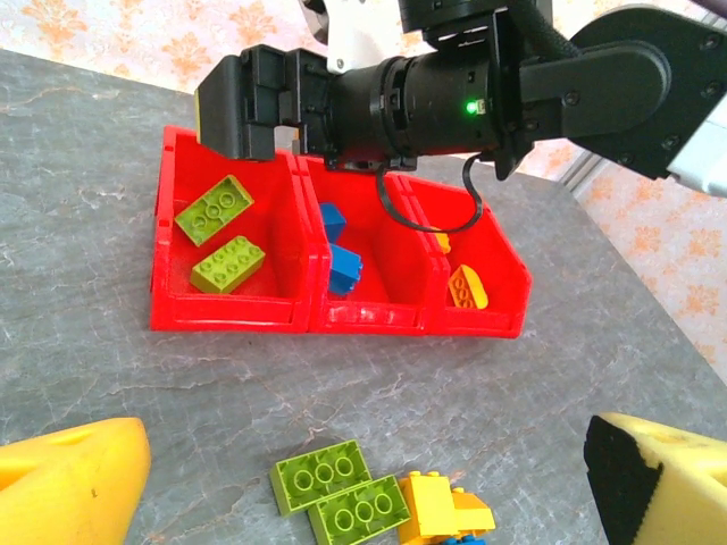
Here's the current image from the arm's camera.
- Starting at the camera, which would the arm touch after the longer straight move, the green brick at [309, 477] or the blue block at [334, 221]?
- the blue block
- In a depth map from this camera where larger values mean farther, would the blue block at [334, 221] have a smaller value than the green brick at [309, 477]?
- no
